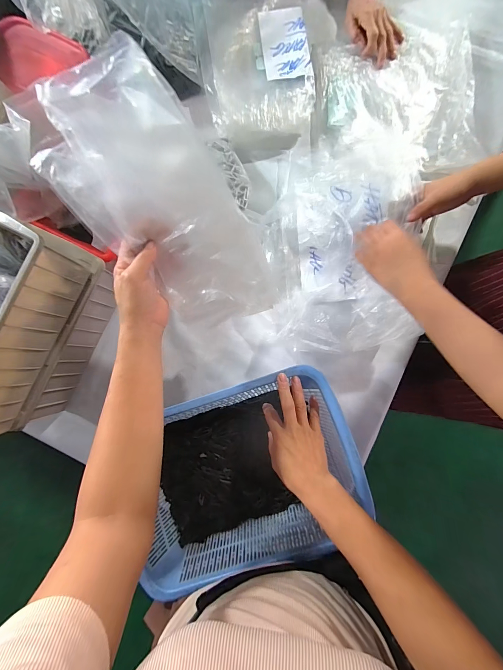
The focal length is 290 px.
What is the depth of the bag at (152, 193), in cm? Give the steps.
Endpoints: (65, 72), (229, 318)
Real span ≈ 32.5 cm
Apparent span = √((229 - 65)² + (318 - 72)²) = 296 px
Depth = focal length × real span / apparent span = 290 × 32.5 / 296 = 31.8 cm
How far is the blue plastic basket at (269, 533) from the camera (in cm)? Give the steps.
Endpoints: (140, 579), (374, 504)
Real span ≈ 39.2 cm
Apparent span = √((374 - 140)² + (579 - 504)²) = 246 px
Depth = focal length × real span / apparent span = 290 × 39.2 / 246 = 46.2 cm
